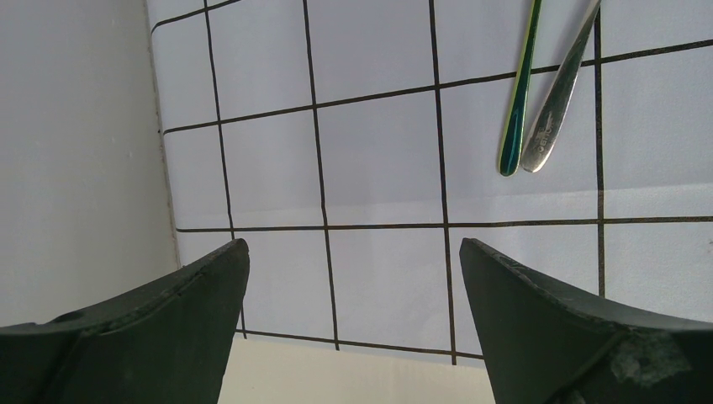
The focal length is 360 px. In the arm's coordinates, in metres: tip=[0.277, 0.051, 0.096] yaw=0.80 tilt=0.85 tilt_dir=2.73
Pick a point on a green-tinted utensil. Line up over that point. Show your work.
Green-tinted utensil: pixel (511, 146)
Going straight down, the gripper lands at: (407, 218)
Error right in the image ≈ 0.059 m
Error up in the image ≈ 0.044 m
Image right, in the arm's axes = (cos(yaw), sin(yaw)) = (cos(0.80), sin(0.80)) = (0.697, 0.717)
Image up, in the arm's axes = (-sin(yaw), cos(yaw)) = (-0.717, 0.697)
Move = error right · image right + error up · image up = 0.059 · (0.697, 0.717) + 0.044 · (-0.717, 0.697) = (0.010, 0.073) m
New position = tip + move = (0.277, 0.051) + (0.010, 0.073) = (0.287, 0.124) m
Distance to move = √(0.010² + 0.073²) = 0.074 m
Lined up already (within 0.02 m)? 0.074 ≥ 0.02, so no
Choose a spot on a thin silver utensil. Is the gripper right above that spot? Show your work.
Thin silver utensil: pixel (551, 118)
Going straight down, the gripper lands at: (407, 218)
Error right in the image ≈ 0.079 m
Error up in the image ≈ 0.058 m
Image right, in the arm's axes = (cos(yaw), sin(yaw)) = (cos(0.80), sin(0.80)) = (0.697, 0.717)
Image up, in the arm's axes = (-sin(yaw), cos(yaw)) = (-0.717, 0.697)
Move = error right · image right + error up · image up = 0.079 · (0.697, 0.717) + 0.058 · (-0.717, 0.697) = (0.013, 0.097) m
New position = tip + move = (0.277, 0.051) + (0.013, 0.097) = (0.290, 0.148) m
Distance to move = √(0.013² + 0.097²) = 0.098 m
Lined up (within 0.02 m)? 0.098 ≥ 0.02, so no
